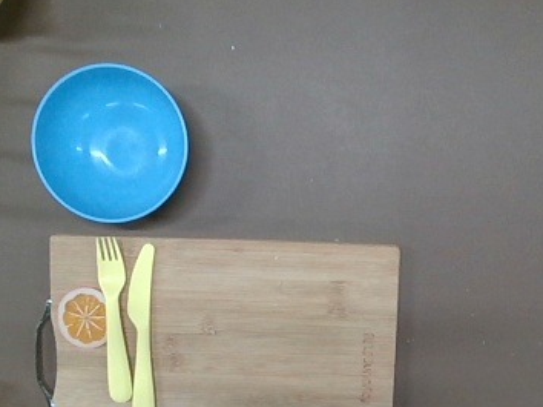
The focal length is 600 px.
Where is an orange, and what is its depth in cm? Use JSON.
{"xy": [82, 326], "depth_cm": 56.2}
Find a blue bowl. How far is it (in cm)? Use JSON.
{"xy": [109, 131], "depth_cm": 54.3}
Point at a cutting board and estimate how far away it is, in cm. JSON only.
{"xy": [273, 330], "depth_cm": 56.6}
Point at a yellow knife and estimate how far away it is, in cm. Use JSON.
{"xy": [140, 291], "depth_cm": 55.8}
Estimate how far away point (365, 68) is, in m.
0.555
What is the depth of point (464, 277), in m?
0.576
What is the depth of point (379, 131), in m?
0.561
